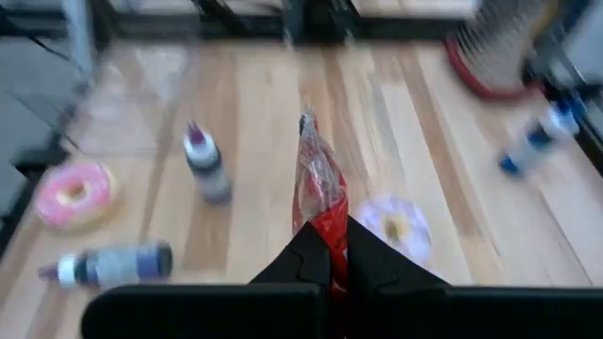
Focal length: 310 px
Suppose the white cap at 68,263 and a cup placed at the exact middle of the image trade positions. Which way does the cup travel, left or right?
left

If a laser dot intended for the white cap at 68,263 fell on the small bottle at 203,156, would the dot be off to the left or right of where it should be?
right

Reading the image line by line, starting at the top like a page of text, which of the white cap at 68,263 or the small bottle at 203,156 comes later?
the white cap

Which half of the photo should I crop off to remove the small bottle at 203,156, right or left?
left

